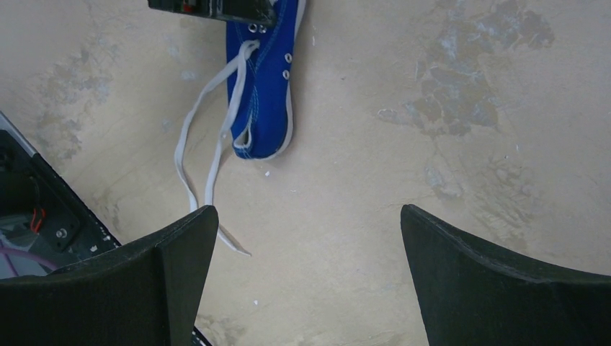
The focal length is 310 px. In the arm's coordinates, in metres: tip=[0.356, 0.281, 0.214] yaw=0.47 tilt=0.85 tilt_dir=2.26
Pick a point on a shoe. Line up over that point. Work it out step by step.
Shoe: at (255, 72)
Spot straight below the gripper: (353, 178)
Offset right in the picture ≈ -0.094 m
Offset up in the picture ≈ 0.109 m
Picture right, in the arm's axes = (cos(yaw), sin(yaw)) = (cos(0.47), sin(0.47)) = (0.892, 0.453)
Picture up, in the arm's axes = (-sin(yaw), cos(yaw)) = (-0.453, 0.892)
Move = offset right × picture right + offset up × picture up = -0.094 × (0.892, 0.453) + 0.109 × (-0.453, 0.892) = (-0.133, 0.055) m
Target = tip + move = (0.356, 0.281) + (-0.133, 0.055) = (0.223, 0.336) m
Length of the move = √((-0.133)² + 0.055²) = 0.144 m
Lined up already (within 0.02 m)? 0.144 ≥ 0.02, so no
